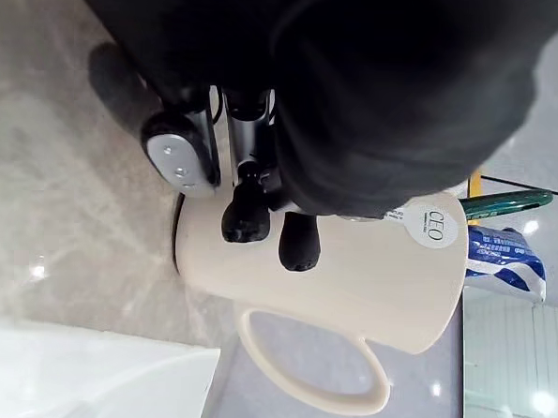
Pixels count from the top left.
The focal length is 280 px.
the point at (271, 169) vs the point at (22, 113), which is further away
Answer in a sentence. Between the point at (271, 169) and the point at (22, 113), the object deeper in the scene is the point at (271, 169).
How far back from the lens is the point at (54, 209)? Answer in a sentence. The distance from the camera to the point at (54, 209) comes out to 3.5 inches.
nearer the camera? the point at (324, 220) or the point at (306, 192)
Answer in a sentence. Comparing the point at (324, 220) and the point at (306, 192), the smaller distance from the camera belongs to the point at (306, 192).
